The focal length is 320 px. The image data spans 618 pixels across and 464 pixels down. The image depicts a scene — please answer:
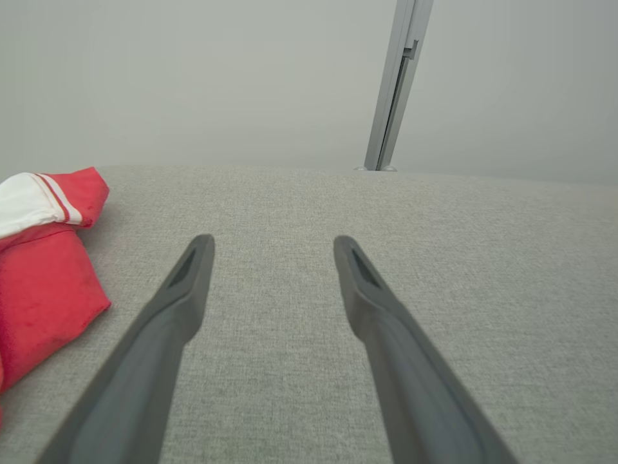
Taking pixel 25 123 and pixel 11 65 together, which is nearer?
pixel 11 65

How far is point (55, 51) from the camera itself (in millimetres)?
561

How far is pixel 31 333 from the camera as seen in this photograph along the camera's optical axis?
0.163m

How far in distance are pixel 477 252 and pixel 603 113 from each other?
69.7 cm

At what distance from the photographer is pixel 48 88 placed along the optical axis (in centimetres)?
60.0

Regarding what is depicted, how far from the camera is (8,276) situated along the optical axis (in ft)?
0.574

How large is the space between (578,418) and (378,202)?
22.5 centimetres

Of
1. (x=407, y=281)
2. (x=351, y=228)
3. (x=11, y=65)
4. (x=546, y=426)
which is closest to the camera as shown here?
(x=546, y=426)

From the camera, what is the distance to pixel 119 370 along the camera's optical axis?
0.058m

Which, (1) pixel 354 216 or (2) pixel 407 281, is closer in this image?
(2) pixel 407 281

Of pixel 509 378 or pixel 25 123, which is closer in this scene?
pixel 509 378

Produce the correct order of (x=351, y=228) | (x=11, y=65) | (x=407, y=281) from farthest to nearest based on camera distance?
(x=11, y=65) > (x=351, y=228) > (x=407, y=281)

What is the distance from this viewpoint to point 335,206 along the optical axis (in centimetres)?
32.9

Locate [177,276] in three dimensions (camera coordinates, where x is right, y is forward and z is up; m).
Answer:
(-0.035, 0.084, -0.012)

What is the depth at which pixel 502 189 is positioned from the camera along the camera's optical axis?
39.3 cm

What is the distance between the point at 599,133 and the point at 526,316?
29.53 inches

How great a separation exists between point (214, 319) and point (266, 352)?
42 mm

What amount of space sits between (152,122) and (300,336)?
637 millimetres

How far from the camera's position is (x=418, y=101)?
670 millimetres

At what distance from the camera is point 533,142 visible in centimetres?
72.8

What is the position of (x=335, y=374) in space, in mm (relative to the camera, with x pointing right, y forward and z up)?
(15, 183, -81)

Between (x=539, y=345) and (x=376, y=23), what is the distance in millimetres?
584

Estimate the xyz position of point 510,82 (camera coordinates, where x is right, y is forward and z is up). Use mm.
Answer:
(409, 653, 303)
